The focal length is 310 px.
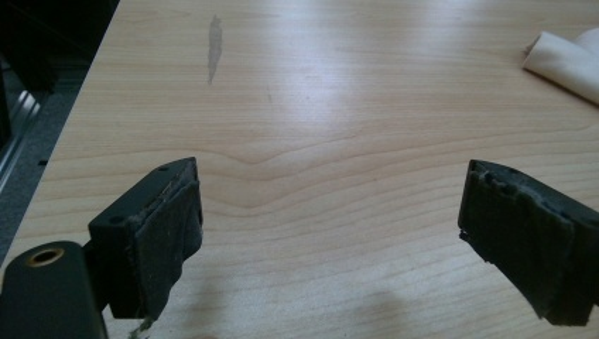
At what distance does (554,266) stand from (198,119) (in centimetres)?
15.4

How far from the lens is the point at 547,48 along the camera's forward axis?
0.731 ft

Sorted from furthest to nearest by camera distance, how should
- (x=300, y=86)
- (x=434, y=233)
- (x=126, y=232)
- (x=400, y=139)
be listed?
(x=300, y=86)
(x=400, y=139)
(x=434, y=233)
(x=126, y=232)

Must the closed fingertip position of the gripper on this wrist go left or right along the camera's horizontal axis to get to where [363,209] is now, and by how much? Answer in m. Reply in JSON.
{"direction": "right", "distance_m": 0.019}

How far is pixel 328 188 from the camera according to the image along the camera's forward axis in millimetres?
143

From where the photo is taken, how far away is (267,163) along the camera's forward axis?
14.9 cm

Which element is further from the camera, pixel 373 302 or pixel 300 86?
pixel 300 86

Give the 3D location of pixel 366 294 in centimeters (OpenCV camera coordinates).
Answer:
(2.5, 4.6, 11.4)

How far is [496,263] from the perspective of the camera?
7.9 centimetres

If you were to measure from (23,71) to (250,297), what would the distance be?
4.406ft

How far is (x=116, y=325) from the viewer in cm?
8.7

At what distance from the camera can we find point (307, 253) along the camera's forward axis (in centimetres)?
12.2

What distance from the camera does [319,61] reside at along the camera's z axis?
213mm

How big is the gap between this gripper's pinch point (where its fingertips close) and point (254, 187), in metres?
0.04

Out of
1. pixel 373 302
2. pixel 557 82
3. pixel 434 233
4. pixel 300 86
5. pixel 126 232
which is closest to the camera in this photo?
pixel 126 232

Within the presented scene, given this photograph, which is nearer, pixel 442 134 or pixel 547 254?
pixel 547 254

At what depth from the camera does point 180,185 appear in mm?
80

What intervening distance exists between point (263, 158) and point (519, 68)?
0.22 m

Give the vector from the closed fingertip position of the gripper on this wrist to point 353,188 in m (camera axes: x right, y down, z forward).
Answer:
(0.016, 0.001, 0.031)

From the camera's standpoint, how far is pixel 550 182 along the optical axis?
0.16m

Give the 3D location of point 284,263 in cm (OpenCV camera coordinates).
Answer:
(-0.6, 3.6, 11.8)

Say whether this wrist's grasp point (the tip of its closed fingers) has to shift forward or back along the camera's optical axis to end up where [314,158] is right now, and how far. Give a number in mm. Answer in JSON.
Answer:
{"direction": "forward", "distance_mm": 41}

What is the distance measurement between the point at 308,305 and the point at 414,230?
5.7 centimetres

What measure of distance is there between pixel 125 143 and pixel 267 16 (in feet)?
0.53

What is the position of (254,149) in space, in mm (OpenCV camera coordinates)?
(-22, -10, 154)

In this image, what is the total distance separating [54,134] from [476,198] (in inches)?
48.98

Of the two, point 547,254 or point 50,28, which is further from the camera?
point 50,28
